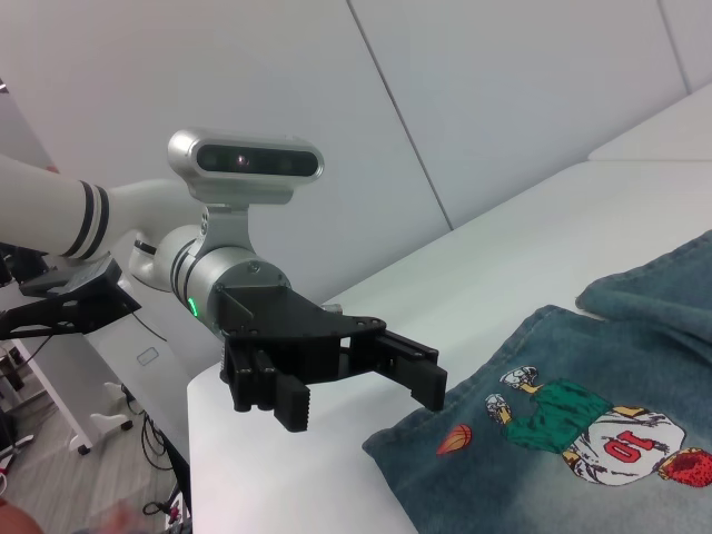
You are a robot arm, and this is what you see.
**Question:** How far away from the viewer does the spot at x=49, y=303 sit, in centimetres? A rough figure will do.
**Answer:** roughly 178 centimetres

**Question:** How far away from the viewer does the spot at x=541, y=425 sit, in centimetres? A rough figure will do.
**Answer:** roughly 42 centimetres

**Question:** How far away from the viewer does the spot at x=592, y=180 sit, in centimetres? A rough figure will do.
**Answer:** roughly 82 centimetres

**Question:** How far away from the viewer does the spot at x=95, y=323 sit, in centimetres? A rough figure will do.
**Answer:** roughly 179 centimetres

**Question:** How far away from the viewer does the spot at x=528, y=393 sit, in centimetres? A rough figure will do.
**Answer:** roughly 46 centimetres

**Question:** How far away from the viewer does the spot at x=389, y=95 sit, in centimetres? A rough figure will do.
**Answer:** roughly 85 centimetres

